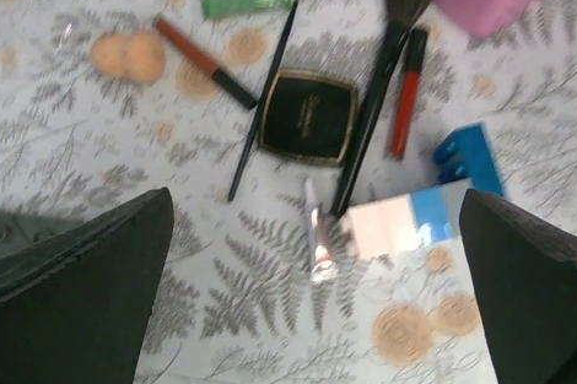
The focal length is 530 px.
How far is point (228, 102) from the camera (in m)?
0.399
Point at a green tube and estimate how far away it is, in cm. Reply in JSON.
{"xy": [225, 3], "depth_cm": 39.9}
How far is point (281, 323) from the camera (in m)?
0.365
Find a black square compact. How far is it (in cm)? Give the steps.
Location: (312, 99)
Edges: (263, 105), (352, 128)
Apparent size = sqrt((352 - 263)**2 + (128 - 105)**2) = 92 px
Actual size ~ 6.6 cm
Depth = focal length * actual size / apparent size = 530 * 6.6 / 92 = 38.0 cm
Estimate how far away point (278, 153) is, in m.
0.373
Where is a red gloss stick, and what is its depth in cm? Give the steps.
Location: (416, 38)
Edges: (396, 158), (419, 28)
Apparent size = sqrt((419 - 396)**2 + (158 - 28)**2) = 132 px
Actual size ~ 10.0 cm
Depth = focal length * actual size / apparent size = 530 * 10.0 / 132 = 40.2 cm
